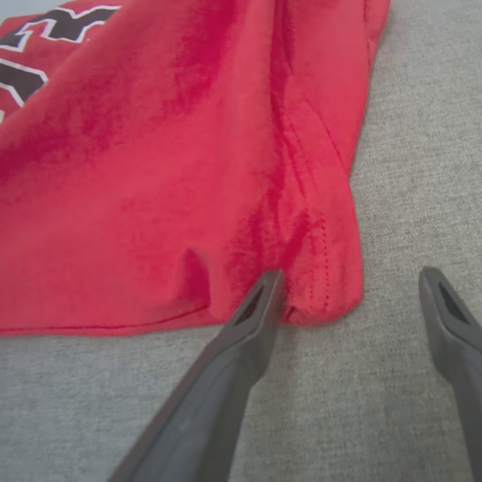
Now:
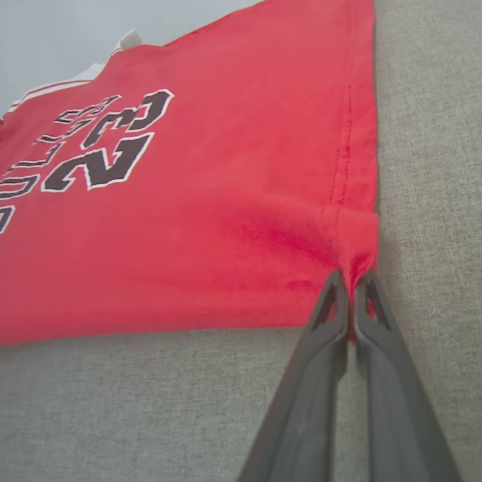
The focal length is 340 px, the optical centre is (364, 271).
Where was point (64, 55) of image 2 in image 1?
hidden
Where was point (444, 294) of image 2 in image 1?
out of view
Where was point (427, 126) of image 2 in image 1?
[480, 68]
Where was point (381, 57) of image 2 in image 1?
[414, 16]
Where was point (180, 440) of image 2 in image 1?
hidden
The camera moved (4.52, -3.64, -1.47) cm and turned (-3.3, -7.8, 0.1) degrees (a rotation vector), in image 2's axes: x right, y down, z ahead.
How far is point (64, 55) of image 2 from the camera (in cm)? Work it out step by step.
In image 1: hidden, so can't triangulate
Depth ≈ 50.5 cm
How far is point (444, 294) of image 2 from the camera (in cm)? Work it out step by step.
In image 1: out of view, so can't triangulate
Depth ≈ 11.9 cm
